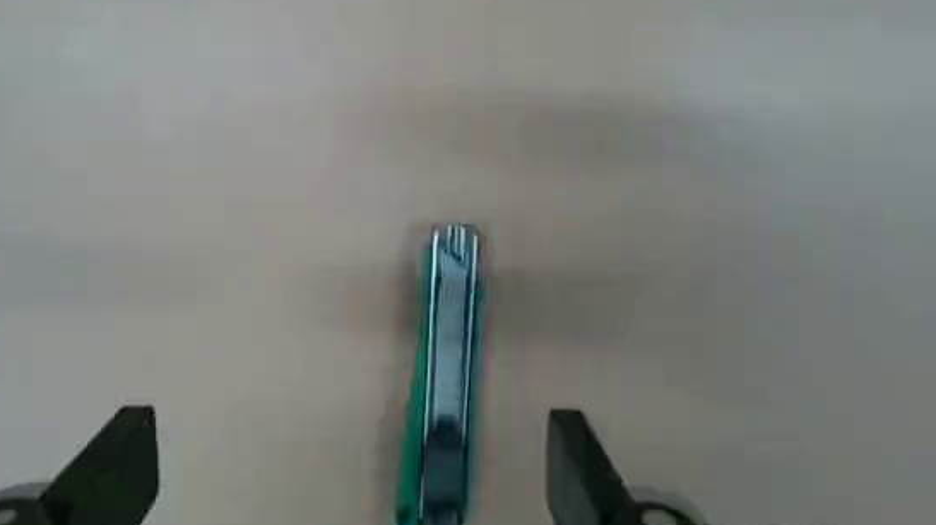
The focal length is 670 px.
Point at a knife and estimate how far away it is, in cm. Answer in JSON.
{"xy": [438, 383], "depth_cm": 32.4}
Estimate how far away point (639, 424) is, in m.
0.339
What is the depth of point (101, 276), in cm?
32.9
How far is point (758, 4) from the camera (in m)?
0.306
